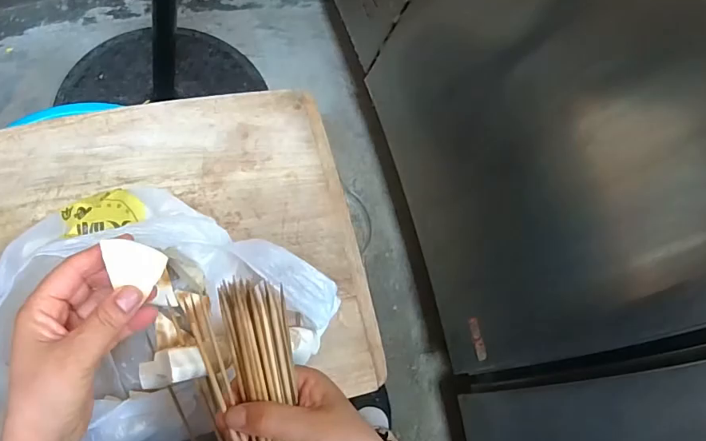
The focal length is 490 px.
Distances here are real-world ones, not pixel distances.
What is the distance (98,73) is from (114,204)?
0.603 metres

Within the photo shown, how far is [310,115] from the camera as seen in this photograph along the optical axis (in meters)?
0.543

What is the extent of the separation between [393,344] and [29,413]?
2.407 feet

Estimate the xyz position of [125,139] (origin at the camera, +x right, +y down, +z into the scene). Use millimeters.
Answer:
(-225, -86, 455)

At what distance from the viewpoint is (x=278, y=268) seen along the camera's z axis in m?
0.404

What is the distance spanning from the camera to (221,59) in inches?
36.42

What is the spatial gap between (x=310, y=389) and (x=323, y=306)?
128 millimetres

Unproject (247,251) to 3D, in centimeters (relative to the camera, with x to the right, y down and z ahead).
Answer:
(-8.8, 2.5, 40.2)

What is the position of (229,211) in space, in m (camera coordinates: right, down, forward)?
(-0.121, -0.010, 0.472)

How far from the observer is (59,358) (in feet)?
0.727

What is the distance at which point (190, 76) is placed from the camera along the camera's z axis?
894mm

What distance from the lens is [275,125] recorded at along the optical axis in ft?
1.714

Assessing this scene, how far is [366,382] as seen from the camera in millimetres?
462

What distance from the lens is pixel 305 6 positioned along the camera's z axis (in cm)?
111.3

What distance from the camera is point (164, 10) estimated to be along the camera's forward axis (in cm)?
60.6

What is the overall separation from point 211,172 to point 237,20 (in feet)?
2.306

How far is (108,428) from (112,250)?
0.167 metres

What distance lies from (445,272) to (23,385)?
25.55 inches
